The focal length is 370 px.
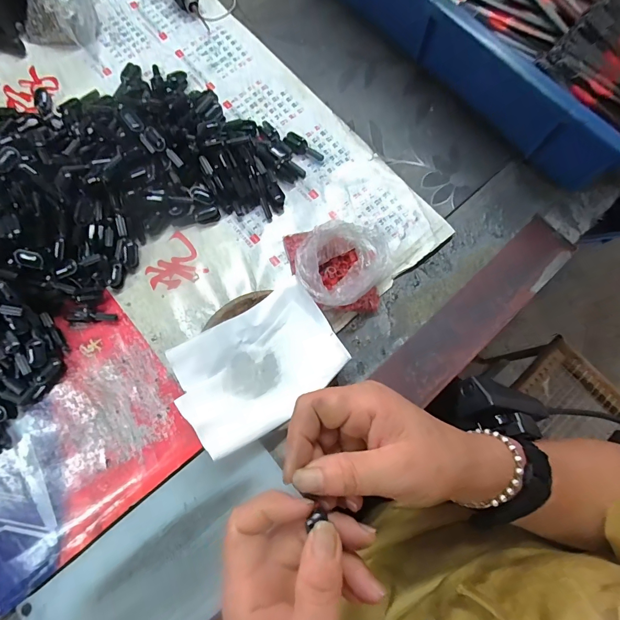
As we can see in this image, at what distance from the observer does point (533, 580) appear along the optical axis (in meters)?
0.233

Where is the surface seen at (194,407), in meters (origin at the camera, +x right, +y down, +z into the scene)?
(-0.086, 0.072, 0.278)

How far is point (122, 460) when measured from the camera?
0.968ft

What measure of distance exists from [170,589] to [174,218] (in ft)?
0.966

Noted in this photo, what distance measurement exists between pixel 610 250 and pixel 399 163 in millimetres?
1024

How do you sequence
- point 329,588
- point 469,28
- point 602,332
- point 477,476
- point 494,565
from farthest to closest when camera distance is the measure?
point 602,332
point 469,28
point 494,565
point 477,476
point 329,588

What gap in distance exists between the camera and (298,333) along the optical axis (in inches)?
12.13

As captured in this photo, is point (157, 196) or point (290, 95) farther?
point (290, 95)

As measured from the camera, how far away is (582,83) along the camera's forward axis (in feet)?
1.008

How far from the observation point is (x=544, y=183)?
0.357 metres

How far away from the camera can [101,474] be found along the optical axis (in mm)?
292

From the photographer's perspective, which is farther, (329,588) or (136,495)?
(136,495)

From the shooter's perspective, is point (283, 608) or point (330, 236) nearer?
point (283, 608)

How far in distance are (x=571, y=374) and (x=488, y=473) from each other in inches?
21.99

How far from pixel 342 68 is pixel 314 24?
67 mm

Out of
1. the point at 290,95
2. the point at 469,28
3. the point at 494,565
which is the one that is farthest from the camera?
the point at 290,95

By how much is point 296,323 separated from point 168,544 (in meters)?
0.189

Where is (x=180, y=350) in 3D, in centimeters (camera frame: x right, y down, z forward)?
(-10.0, 3.1, 29.0)

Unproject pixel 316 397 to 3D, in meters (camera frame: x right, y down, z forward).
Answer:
(0.003, 0.051, 0.216)

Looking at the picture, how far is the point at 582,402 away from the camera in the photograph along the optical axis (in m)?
0.655

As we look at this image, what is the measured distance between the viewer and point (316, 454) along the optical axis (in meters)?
0.221

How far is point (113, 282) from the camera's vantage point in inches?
12.74

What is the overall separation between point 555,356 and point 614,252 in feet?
2.016
